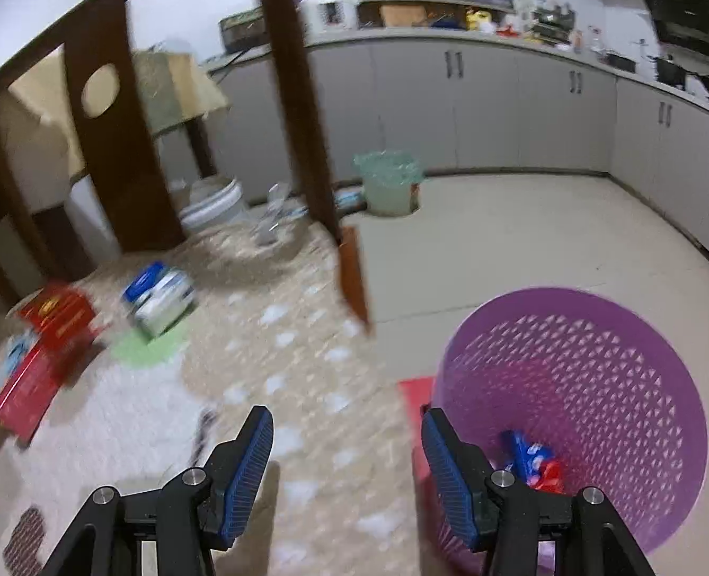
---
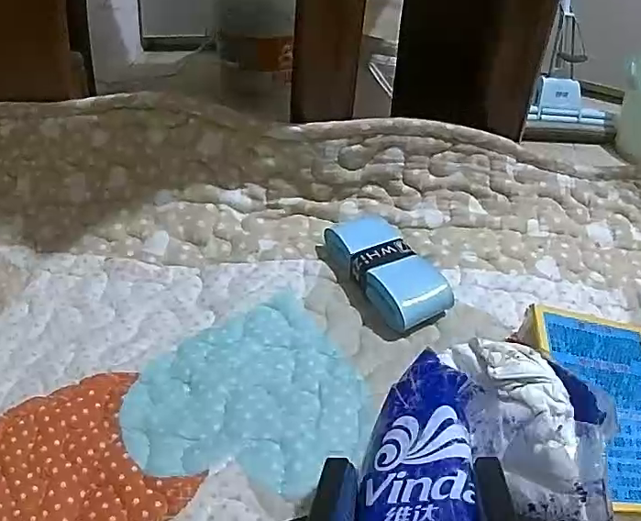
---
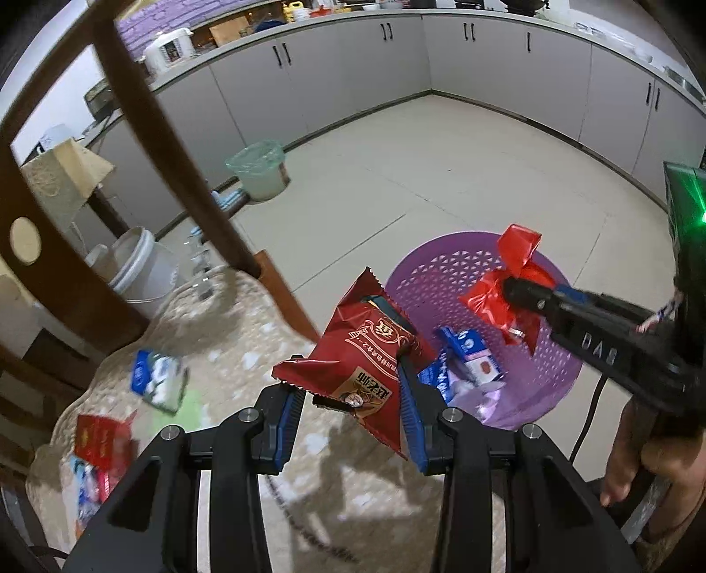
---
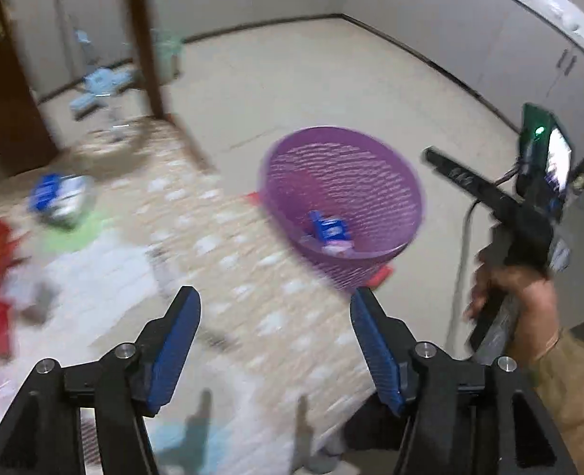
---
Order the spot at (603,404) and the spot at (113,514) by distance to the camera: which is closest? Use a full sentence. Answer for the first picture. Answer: Between the spot at (603,404) and the spot at (113,514), the lens is nearest to the spot at (113,514).
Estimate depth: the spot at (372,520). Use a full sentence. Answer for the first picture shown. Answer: The z-distance from the camera to the spot at (372,520) is 10.7 centimetres.
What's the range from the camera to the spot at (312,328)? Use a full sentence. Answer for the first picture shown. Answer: From the lens, the spot at (312,328) is about 20.1 centimetres away.
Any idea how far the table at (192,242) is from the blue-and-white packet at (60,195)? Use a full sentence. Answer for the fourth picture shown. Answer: The real-world distance between the table at (192,242) and the blue-and-white packet at (60,195) is approximately 17.5 centimetres.
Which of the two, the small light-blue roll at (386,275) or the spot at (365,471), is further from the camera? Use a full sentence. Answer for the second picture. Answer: Looking at the small light-blue roll at (386,275) and the spot at (365,471), the one further back is the small light-blue roll at (386,275).
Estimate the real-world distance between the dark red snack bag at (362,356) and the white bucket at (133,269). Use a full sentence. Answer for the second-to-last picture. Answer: Going straight from the dark red snack bag at (362,356) to the white bucket at (133,269) covers 84.0 centimetres.
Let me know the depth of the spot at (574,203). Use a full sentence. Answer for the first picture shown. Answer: The z-distance from the camera to the spot at (574,203) is 129.3 centimetres.
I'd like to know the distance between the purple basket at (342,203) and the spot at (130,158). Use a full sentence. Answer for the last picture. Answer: distance from the purple basket at (342,203) to the spot at (130,158) is roughly 36.0 centimetres
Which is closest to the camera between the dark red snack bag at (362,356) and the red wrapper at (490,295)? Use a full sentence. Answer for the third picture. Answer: When the dark red snack bag at (362,356) and the red wrapper at (490,295) are compared by distance to the camera, the closer is the dark red snack bag.
